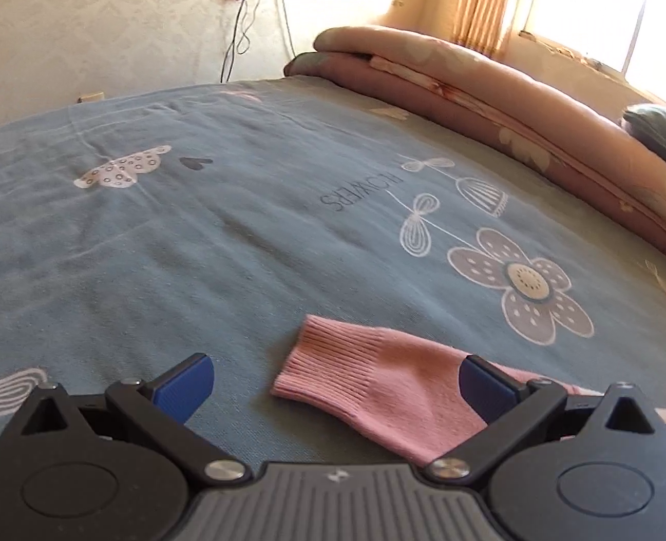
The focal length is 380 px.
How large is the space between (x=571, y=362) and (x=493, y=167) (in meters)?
0.451

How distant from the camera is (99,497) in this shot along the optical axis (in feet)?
0.152

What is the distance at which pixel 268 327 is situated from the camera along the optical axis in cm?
25.0

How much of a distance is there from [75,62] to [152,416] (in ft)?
4.223

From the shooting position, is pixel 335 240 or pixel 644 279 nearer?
pixel 335 240

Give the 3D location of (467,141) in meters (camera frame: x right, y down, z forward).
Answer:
(0.281, -0.270, 0.740)

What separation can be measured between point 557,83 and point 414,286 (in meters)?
2.195

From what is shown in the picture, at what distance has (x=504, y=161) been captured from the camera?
0.695 meters

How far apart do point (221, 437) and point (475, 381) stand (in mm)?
135

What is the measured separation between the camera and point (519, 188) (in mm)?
587

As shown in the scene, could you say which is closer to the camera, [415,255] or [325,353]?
[325,353]

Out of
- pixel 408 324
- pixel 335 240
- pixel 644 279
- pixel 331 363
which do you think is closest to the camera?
pixel 331 363

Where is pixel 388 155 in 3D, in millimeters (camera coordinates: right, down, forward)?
(82, -168, 539)

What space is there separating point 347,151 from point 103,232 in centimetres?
35.0

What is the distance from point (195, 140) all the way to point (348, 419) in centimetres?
40.7

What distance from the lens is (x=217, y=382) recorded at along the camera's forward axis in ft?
0.688

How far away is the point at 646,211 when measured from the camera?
22.81 inches

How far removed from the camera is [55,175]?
342 mm

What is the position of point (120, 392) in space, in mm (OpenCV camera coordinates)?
(-54, 31, 83)

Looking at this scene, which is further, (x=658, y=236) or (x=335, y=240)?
(x=658, y=236)

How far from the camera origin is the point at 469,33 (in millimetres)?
1886

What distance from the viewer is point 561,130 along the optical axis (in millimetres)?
651

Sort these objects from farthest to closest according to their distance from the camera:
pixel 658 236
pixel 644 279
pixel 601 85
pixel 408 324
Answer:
pixel 601 85 → pixel 658 236 → pixel 644 279 → pixel 408 324
